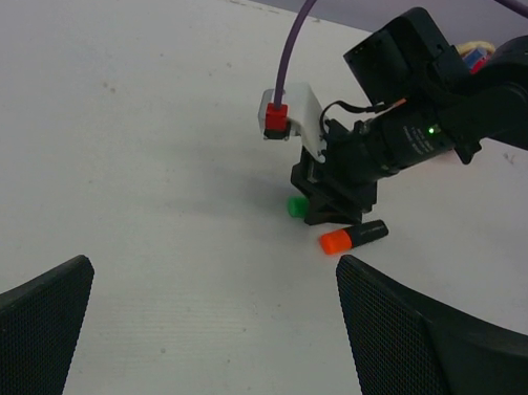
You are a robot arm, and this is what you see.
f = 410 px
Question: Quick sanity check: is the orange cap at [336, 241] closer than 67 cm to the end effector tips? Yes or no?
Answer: yes

